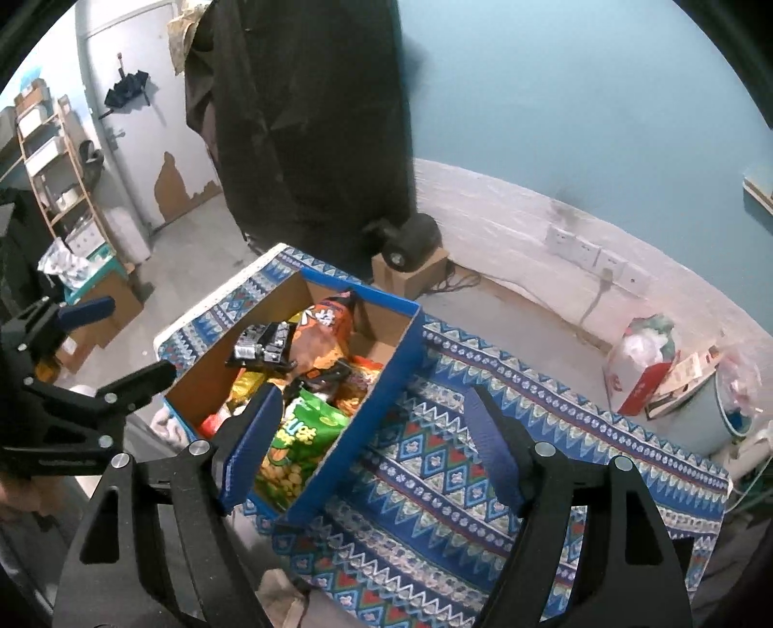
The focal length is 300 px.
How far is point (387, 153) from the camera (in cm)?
85.2
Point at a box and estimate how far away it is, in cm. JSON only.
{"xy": [404, 284], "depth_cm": 98.9}
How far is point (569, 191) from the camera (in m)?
0.627
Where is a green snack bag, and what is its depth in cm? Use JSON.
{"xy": [307, 433], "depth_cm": 29.2}
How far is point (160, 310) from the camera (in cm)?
124.4
